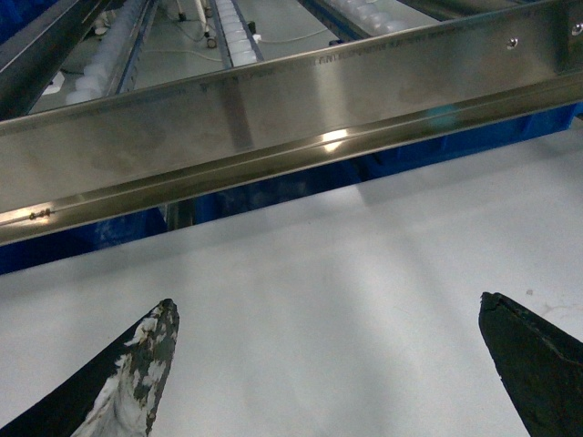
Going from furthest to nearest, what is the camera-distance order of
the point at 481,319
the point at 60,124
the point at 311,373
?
1. the point at 311,373
2. the point at 60,124
3. the point at 481,319

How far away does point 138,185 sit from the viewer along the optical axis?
289 millimetres

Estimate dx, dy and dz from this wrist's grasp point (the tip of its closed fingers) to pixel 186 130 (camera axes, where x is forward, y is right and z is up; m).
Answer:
(0.165, -0.091, 0.093)

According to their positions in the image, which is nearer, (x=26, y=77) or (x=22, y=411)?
(x=22, y=411)

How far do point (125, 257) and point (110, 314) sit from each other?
0.203ft

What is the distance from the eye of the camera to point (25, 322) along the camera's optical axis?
0.337m

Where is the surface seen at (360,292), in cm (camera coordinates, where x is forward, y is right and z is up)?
(33.1, 5.4, -5.9)

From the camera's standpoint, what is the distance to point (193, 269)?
1.175 ft

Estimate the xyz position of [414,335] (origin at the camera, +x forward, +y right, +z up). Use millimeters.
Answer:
(304, 94, -90)

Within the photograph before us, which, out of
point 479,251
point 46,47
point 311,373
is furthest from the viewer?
point 46,47

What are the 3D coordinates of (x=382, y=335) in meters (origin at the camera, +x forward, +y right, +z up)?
(0.306, 0.068, -0.091)

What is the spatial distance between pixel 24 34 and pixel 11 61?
0.085 m

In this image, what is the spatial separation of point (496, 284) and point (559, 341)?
0.919ft

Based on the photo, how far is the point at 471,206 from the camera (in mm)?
383

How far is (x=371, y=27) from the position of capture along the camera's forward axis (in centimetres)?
36.9

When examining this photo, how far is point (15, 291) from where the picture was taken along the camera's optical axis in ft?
1.174

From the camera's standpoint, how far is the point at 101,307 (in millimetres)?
341

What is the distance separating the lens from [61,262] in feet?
1.228

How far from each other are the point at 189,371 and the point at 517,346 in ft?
0.887

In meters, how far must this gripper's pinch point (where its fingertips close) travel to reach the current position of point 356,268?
0.251

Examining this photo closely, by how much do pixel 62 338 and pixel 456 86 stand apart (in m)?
0.405

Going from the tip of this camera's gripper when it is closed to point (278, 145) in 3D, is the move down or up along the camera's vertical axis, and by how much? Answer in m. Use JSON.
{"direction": "up", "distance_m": 0.089}

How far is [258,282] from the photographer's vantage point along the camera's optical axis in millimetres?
345

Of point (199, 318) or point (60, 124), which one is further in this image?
point (199, 318)

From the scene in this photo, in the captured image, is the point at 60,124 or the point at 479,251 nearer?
the point at 60,124

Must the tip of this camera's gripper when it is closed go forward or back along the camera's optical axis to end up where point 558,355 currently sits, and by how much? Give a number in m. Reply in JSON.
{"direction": "back", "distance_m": 0.026}

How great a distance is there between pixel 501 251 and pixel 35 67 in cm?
51.1
